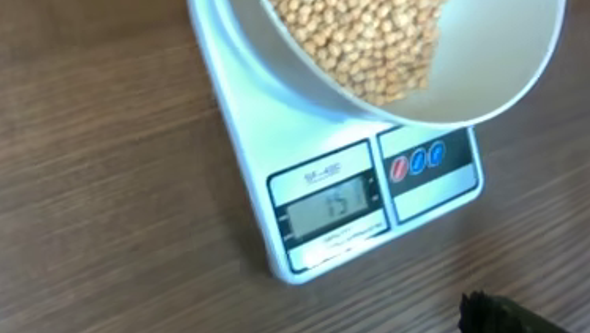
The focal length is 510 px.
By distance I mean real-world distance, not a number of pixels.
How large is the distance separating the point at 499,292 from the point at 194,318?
207 millimetres

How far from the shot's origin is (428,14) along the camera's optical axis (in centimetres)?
28.2

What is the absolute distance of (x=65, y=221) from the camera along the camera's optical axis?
23.7 centimetres

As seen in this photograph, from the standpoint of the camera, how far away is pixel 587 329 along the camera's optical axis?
392 millimetres

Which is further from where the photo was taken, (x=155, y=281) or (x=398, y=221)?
(x=398, y=221)

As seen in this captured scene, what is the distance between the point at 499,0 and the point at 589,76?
186 mm

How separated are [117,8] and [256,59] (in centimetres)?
8.3

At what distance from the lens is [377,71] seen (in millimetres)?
257

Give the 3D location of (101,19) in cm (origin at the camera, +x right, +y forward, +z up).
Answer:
(-9.9, 25.0, 7.5)

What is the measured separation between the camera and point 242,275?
0.276 m

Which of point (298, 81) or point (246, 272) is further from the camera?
point (246, 272)

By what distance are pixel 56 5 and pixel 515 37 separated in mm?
226

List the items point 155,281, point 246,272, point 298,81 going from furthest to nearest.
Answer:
point 246,272, point 155,281, point 298,81

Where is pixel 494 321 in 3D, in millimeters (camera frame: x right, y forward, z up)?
(36, 99, -28)

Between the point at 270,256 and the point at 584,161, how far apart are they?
26.6 centimetres

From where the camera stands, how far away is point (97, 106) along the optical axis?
0.808 feet

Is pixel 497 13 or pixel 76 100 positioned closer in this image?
pixel 76 100

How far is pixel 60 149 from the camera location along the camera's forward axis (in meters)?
0.237

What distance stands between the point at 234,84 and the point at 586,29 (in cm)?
30.7

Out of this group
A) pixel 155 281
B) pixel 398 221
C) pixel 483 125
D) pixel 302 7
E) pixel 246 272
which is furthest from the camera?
pixel 483 125

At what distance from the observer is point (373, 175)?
29.5 cm

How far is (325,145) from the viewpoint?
27.8 cm

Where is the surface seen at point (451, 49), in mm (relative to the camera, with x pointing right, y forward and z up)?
(83, 281, 63)
